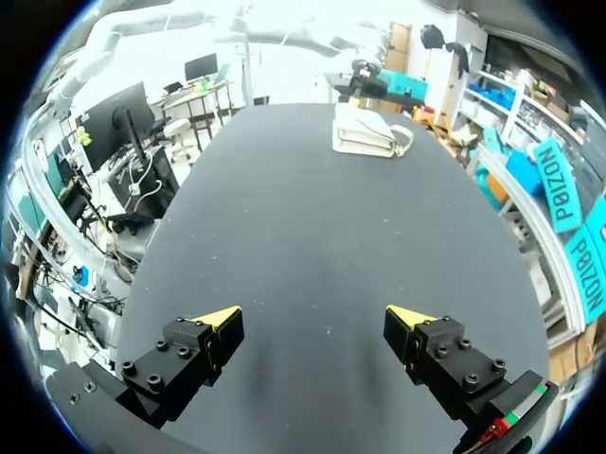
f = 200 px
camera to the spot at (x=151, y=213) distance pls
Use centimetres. I'd say 96.1 centimetres.
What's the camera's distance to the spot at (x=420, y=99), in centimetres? That's 108.7 centimetres.
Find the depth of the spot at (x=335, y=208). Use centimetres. Roughly 29.3 centimetres from the viewpoint.
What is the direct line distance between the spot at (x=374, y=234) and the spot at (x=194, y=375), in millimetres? I'd say 256 millimetres.
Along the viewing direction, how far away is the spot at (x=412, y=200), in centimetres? Somewhere near 31.8 centimetres.
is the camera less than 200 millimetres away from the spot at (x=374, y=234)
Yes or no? No.
